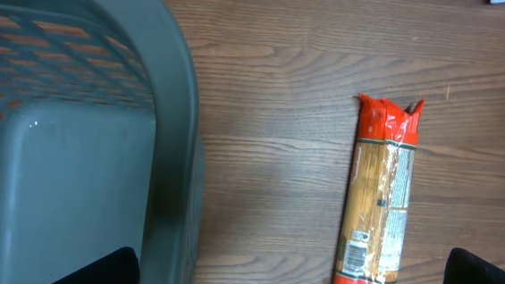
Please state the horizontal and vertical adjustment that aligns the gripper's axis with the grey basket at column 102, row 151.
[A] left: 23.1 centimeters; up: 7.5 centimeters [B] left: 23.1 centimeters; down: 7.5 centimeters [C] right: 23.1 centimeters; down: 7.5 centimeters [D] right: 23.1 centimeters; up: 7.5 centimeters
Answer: B
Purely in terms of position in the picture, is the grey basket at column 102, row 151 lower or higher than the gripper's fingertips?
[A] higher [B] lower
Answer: A
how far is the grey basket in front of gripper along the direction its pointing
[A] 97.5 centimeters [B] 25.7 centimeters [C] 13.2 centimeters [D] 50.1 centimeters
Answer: B
